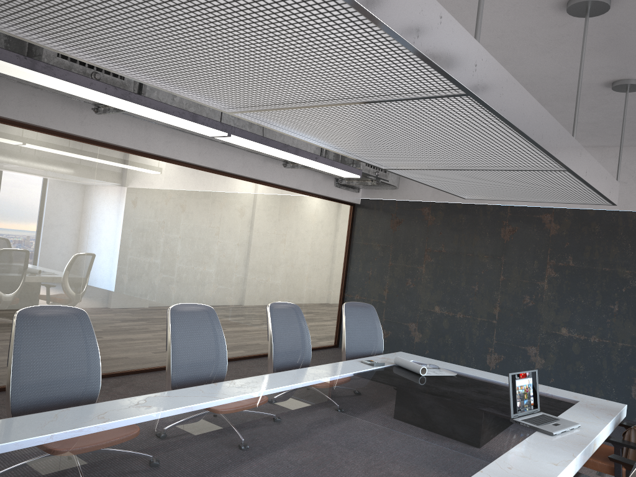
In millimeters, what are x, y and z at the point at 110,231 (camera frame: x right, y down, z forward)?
(-2172, -68, 5760)

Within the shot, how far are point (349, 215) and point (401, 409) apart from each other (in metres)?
6.16

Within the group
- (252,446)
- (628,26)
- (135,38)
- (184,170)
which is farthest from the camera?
(184,170)

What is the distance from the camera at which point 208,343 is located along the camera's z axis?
3.67 meters

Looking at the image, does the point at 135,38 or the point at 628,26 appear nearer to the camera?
the point at 135,38

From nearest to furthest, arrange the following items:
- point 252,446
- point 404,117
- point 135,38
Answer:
point 135,38 → point 252,446 → point 404,117

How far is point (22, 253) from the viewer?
5.07 metres

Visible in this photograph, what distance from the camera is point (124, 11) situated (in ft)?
5.72

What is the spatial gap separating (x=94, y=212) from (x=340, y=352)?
4.69 m

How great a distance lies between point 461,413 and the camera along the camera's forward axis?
131 inches

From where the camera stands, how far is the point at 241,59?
6.81 ft

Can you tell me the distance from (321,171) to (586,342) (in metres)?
4.09

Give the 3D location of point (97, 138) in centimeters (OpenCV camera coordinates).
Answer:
(-217, -98, 543)

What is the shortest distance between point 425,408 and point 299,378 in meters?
0.86

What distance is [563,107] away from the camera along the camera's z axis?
18.4ft

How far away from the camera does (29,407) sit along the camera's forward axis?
8.93 ft

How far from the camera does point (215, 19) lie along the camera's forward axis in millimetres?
1723

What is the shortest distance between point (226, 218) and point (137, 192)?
1.35m

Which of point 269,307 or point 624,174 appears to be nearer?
point 269,307

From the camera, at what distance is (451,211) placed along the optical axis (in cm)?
827

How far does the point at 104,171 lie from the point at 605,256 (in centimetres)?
605

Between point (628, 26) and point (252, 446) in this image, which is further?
point (628, 26)

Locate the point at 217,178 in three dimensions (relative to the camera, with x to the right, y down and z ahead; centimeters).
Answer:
(-125, -75, 687)
